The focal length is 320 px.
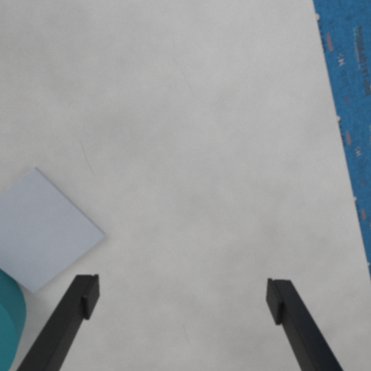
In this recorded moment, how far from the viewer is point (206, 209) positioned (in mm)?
211

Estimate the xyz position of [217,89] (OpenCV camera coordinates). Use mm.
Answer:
(18, -56, 184)

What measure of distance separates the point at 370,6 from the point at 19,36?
4.015 feet

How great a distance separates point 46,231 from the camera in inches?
7.30

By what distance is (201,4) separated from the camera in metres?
0.166

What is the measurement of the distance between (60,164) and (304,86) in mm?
153

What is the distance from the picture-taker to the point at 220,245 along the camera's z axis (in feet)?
0.732

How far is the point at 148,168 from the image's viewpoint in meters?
0.191

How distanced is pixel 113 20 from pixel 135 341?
0.695 feet

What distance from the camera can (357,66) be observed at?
1.097m

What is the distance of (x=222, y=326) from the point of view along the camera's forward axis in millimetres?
250

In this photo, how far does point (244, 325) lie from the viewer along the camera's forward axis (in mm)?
255

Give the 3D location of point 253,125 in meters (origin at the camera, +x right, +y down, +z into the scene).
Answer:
(0.042, -0.037, 0.197)

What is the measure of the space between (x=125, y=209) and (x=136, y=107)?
0.204ft

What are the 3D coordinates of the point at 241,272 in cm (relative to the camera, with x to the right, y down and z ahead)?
(4.1, 6.3, 23.6)

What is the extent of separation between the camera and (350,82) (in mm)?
1112

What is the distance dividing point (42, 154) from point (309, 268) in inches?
8.14

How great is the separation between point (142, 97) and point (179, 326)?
0.167 metres
